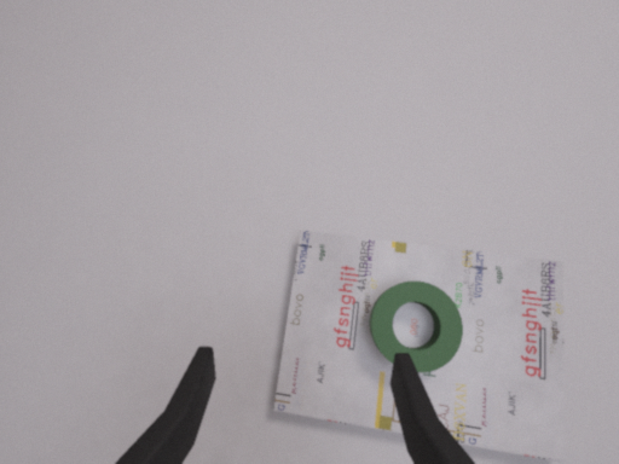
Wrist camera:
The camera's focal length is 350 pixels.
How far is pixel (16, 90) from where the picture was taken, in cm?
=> It's about 35.0 centimeters away.
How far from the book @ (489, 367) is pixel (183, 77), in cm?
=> 35.6 centimeters
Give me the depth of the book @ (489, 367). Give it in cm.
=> 24.9 centimeters, roughly.
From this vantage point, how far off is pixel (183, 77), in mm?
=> Roughly 338 millimeters from the viewpoint.
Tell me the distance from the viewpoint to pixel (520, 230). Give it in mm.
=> The depth is 281 millimeters.
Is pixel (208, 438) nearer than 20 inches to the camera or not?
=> yes
